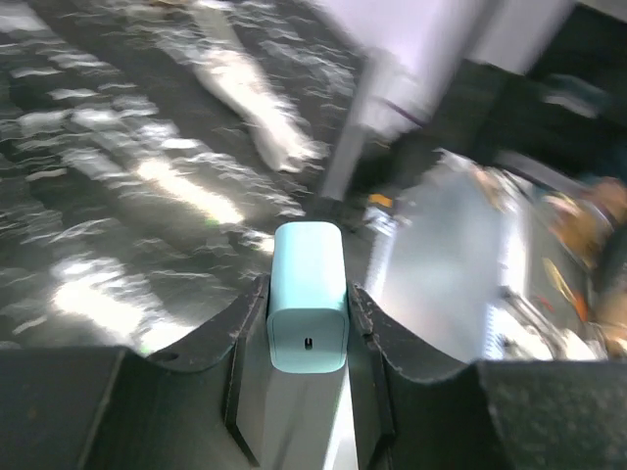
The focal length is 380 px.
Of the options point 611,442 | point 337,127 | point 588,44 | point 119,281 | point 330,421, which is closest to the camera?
point 611,442

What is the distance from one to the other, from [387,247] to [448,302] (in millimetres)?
178

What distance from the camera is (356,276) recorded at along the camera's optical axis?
569 mm

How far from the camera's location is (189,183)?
0.438m

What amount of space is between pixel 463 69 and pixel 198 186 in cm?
33.1

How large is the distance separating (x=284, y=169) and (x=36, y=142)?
28.0 centimetres

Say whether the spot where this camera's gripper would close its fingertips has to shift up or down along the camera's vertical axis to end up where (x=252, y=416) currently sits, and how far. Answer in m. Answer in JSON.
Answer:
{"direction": "down", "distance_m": 0.019}

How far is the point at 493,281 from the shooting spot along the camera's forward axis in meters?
0.817

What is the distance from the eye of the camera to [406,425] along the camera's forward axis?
5.6 centimetres

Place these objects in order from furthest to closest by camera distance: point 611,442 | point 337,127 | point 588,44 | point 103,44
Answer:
point 337,127 → point 103,44 → point 588,44 → point 611,442

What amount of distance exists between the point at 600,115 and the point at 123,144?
406 mm

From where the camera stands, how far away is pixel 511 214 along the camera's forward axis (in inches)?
37.05

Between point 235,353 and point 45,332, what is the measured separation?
33.6cm

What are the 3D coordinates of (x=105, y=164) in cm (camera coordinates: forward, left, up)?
(38.6, 21.4, 7.6)

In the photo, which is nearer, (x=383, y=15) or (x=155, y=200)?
(x=155, y=200)

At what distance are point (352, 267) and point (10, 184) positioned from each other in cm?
41.0

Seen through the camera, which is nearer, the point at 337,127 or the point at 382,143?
the point at 337,127

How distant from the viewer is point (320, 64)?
0.619 meters

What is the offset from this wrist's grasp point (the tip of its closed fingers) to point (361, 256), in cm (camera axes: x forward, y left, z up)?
(43.5, -7.2, -0.7)

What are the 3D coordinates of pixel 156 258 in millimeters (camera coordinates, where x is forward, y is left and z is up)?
(398, 166, -21)

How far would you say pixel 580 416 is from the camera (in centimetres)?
3.1

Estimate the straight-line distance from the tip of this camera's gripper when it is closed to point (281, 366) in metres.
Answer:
0.031

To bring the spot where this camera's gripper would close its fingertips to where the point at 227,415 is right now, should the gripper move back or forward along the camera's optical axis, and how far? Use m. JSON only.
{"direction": "back", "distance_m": 0.090}

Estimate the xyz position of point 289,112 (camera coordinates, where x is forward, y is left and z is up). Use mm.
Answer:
(555, 37, 184)

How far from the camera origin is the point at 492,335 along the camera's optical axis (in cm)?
77.3

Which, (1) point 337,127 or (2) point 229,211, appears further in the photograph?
(1) point 337,127

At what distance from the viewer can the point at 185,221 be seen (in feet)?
1.399
